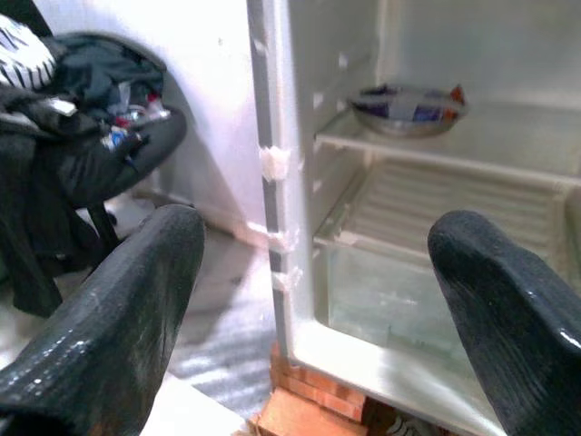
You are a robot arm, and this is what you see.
- Please report the distance between the lens and the surface at 318,200. Tell me briefly.
- Roughly 54.4 centimetres.
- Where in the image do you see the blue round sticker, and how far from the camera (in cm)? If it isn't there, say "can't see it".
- can't see it
- Which of the surface at 262,94 and the purple foil packet is at the front, depth-wise? Tell me briefly. If it isn't there, say "can't see it".
- The surface at 262,94 is the nearer one.
- What's the z-distance of the surface at 312,162 from the camera? Tell me briefly.
- Roughly 48.7 centimetres.
